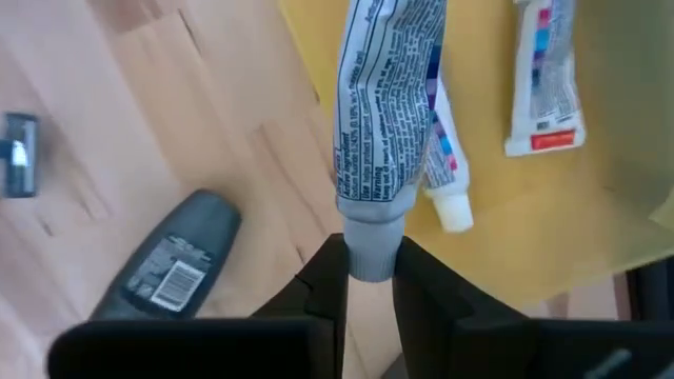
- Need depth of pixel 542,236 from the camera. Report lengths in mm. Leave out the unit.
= 159
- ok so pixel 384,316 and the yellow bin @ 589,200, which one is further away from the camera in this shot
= pixel 384,316
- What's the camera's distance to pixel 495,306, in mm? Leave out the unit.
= 63
